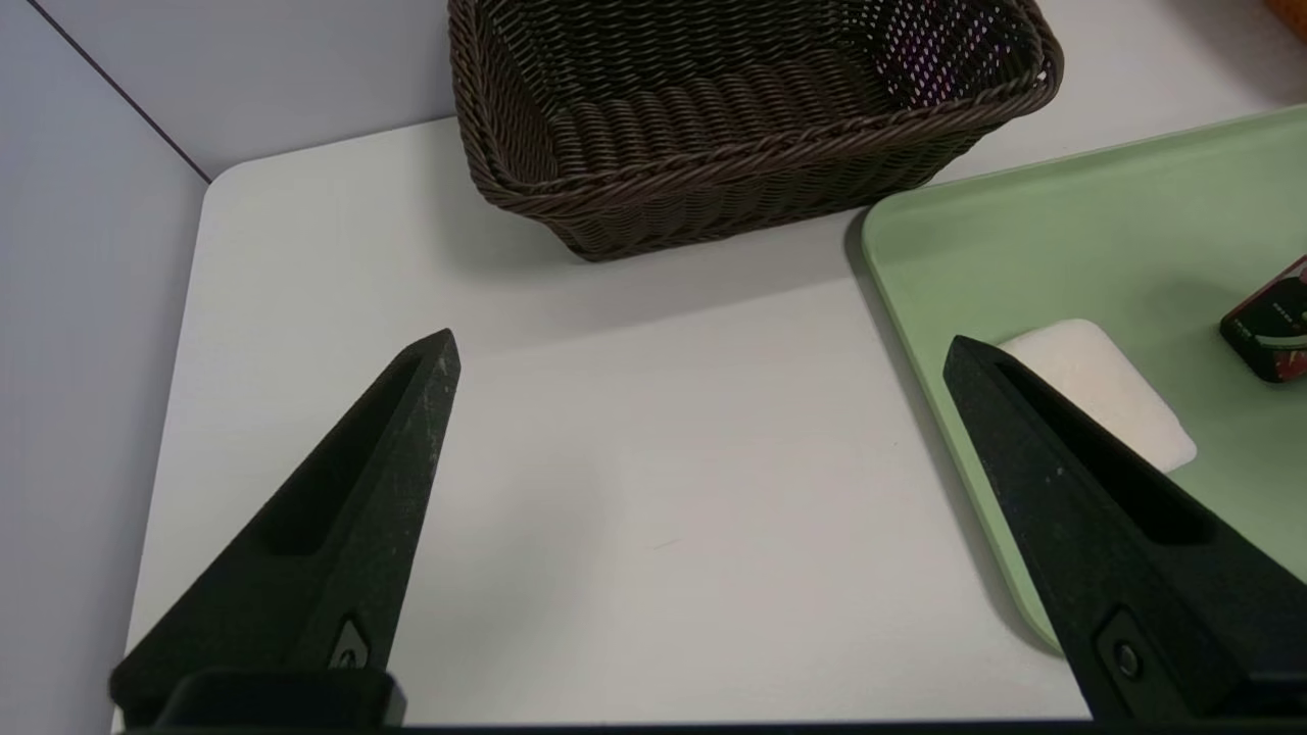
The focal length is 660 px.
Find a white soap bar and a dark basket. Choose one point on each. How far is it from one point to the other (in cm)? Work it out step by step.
White soap bar: pixel (1068, 353), depth ~ 32.0 cm
Dark basket: pixel (678, 120), depth ~ 44.6 cm
Offset in the image plane ~ 24.7 cm
Depth offset = 44.6 - 32.0 = 12.6 cm
Total distance = sqrt(offset in the image plane**2 + depth offset**2) = sqrt(24.7**2 + 12.6**2) = 27.7 cm
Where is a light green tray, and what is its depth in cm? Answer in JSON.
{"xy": [1127, 236], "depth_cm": 38.2}
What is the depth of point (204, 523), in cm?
35.8
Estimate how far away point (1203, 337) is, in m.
0.347
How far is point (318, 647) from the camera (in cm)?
6.8
